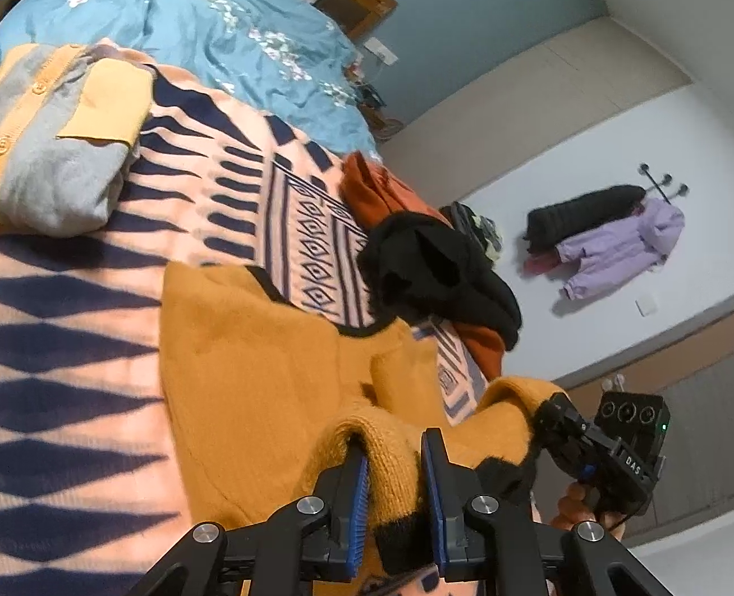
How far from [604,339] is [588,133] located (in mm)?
1184

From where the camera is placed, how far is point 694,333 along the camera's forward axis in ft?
3.37

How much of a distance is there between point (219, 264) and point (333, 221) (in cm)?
19.7

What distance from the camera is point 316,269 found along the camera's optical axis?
38.0 cm

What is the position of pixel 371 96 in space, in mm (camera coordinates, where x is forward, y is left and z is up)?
(1892, 3, 1256)

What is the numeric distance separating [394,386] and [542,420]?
0.14 m

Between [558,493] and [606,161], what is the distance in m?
1.77

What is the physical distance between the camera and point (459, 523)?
0.217 ft

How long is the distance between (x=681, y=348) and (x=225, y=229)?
5.650 ft

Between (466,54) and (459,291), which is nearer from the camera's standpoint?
(459,291)

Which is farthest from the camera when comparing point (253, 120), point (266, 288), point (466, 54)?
point (466, 54)

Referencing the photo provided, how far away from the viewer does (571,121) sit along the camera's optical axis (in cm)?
161.2

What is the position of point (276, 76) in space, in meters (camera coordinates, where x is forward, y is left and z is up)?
(0.845, 0.273, 0.656)

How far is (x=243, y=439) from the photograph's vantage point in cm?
20.4

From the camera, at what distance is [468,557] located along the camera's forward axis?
58 millimetres

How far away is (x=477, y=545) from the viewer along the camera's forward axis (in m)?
0.06

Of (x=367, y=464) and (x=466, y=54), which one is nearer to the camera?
(x=367, y=464)

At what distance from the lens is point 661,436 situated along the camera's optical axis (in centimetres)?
21.5

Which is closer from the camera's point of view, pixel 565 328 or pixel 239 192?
pixel 239 192

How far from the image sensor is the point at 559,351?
1475mm

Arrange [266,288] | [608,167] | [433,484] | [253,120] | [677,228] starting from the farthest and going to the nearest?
[608,167] → [677,228] → [253,120] → [266,288] → [433,484]

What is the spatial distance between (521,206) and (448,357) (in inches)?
61.08

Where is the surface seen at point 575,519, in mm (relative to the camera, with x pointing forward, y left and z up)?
(219, -183, -191)
